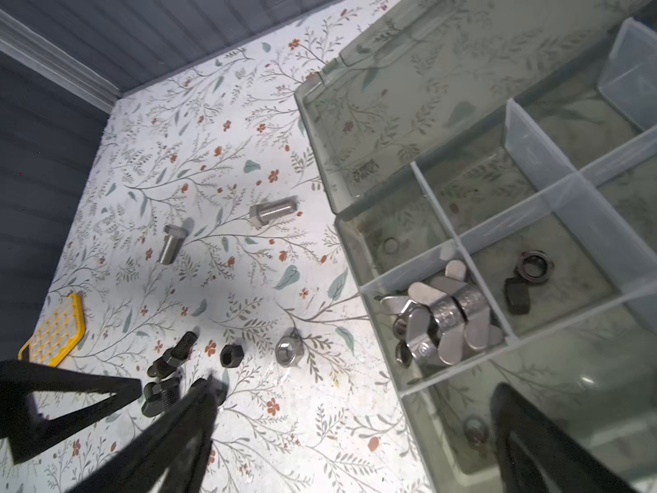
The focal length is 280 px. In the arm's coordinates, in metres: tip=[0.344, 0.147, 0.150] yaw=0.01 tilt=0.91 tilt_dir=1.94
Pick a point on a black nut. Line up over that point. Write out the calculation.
Black nut: at (231, 354)
Where the gripper would land: (423, 373)
Gap right in the image ≈ -0.203 m
Gap up in the image ≈ 0.014 m
Image right, in the arm's axes = (cos(yaw), sin(yaw)) = (cos(0.01), sin(0.01)) = (1.000, 0.010)
Image up, in the arm's axes = (-sin(yaw), cos(yaw)) = (-0.010, 1.000)
Move = gap right · image right + gap up · image up = -0.203 · (1.000, 0.010) + 0.014 · (-0.010, 1.000) = (-0.203, 0.012) m
Target = tip + move = (0.344, 0.147) + (-0.203, 0.012) = (0.141, 0.159) m
Length of the move = √((-0.203)² + 0.012²) = 0.203 m
Lined up before moving (within 0.02 m)? 0.203 ≥ 0.02, so no
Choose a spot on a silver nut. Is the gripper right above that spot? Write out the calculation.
Silver nut: at (288, 350)
Where the gripper would land: (423, 373)
Gap right in the image ≈ -0.127 m
Gap up in the image ≈ 0.016 m
Image right, in the arm's axes = (cos(yaw), sin(yaw)) = (cos(0.01), sin(0.01)) = (1.000, 0.010)
Image up, in the arm's axes = (-sin(yaw), cos(yaw)) = (-0.010, 1.000)
Move = gap right · image right + gap up · image up = -0.127 · (1.000, 0.010) + 0.016 · (-0.010, 1.000) = (-0.127, 0.015) m
Target = tip + move = (0.344, 0.147) + (-0.127, 0.015) = (0.217, 0.162) m
Length of the move = √((-0.127)² + 0.015²) = 0.128 m
Lined up (within 0.02 m)? 0.128 ≥ 0.02, so no
